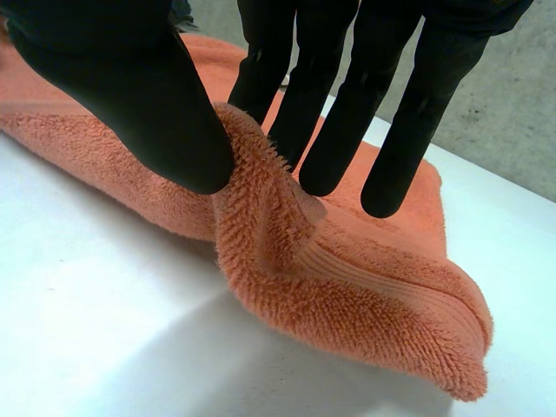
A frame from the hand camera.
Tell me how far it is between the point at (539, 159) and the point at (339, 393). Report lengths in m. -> 0.561 m
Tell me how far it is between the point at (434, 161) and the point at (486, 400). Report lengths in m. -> 0.415 m
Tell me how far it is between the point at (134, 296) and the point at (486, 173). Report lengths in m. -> 0.576 m
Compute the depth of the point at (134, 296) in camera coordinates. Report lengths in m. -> 0.165 m
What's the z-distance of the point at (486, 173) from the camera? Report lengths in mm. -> 554 mm
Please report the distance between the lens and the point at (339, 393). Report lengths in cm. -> 15.7 cm
